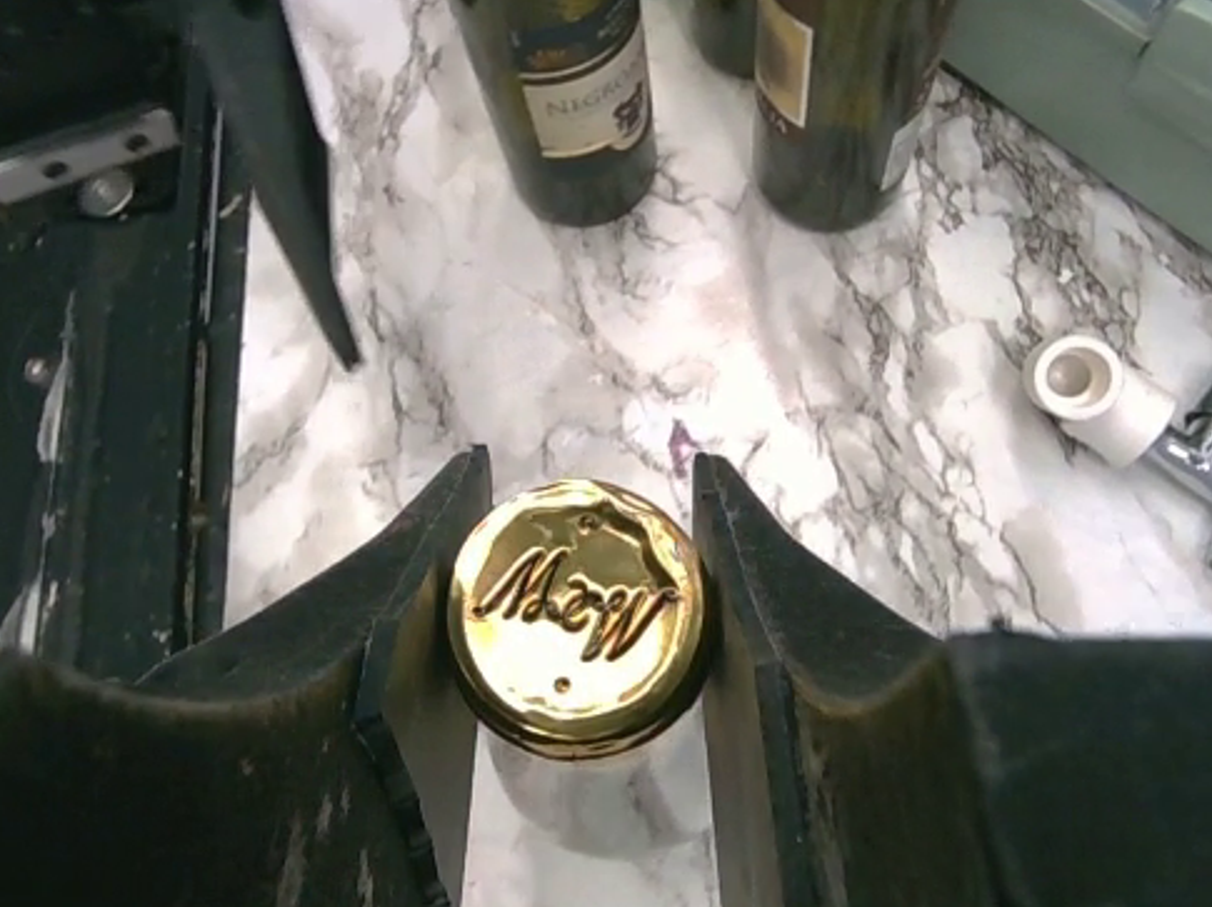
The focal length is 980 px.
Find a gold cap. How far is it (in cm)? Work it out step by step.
Pixel: (578, 615)
Edge pixels: (581, 480), (581, 758)
Apparent size = 758 - 480 = 278 px
Physical size ≈ 2.9 cm
Depth = focal length * physical size / apparent size = 980 * 2.9 / 278 = 10.2 cm
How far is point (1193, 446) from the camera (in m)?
0.400
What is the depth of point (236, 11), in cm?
20.4
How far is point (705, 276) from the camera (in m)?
0.475
